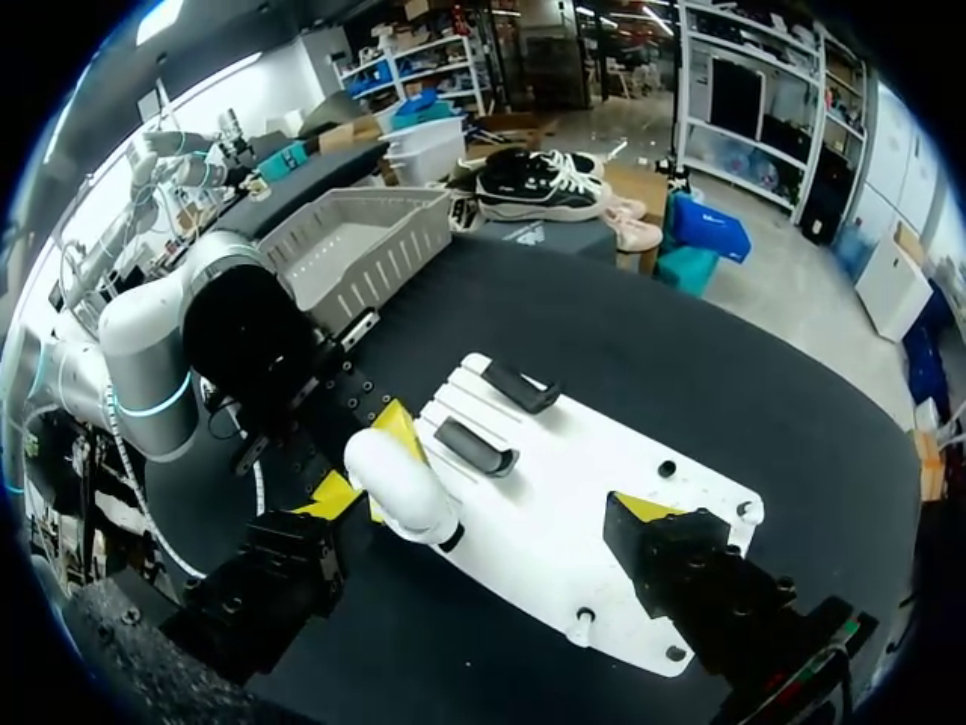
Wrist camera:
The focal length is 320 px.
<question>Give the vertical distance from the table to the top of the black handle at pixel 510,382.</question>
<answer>About 4.1 centimetres.</answer>
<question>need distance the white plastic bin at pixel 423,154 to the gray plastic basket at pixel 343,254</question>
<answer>About 121.0 centimetres.</answer>
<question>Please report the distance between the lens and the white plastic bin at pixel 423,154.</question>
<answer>About 128.1 centimetres.</answer>
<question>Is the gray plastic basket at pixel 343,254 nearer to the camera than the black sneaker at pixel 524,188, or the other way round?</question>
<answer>The gray plastic basket.</answer>
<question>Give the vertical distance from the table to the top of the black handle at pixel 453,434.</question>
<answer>About 4.3 centimetres.</answer>
